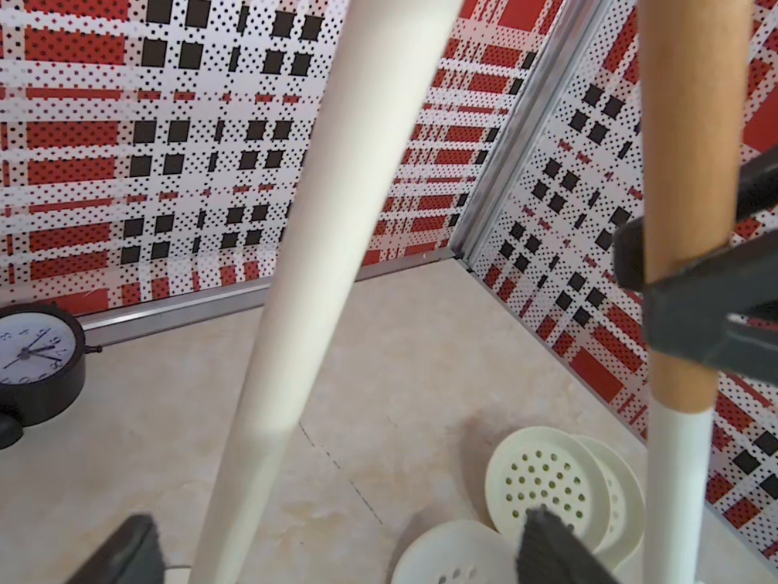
The separation between the fingertips and the wooden handle measures 9.6 centimeters.
